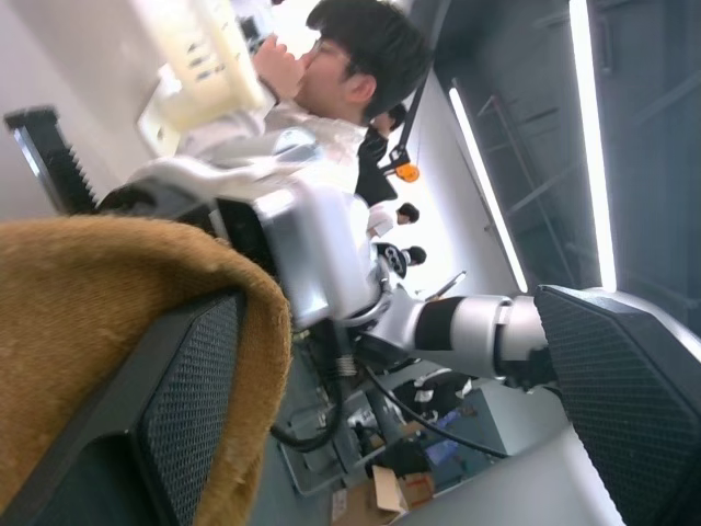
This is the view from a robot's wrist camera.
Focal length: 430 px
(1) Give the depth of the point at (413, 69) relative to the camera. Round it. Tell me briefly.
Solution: Roughly 95 cm.
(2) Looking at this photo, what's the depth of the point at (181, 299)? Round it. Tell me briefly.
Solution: Around 9 cm.
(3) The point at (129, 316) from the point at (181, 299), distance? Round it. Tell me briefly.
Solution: Somewhere around 1 cm.
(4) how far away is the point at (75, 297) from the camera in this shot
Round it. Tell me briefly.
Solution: Its depth is about 7 cm.
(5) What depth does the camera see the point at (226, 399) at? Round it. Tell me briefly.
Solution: Estimated at 9 cm.
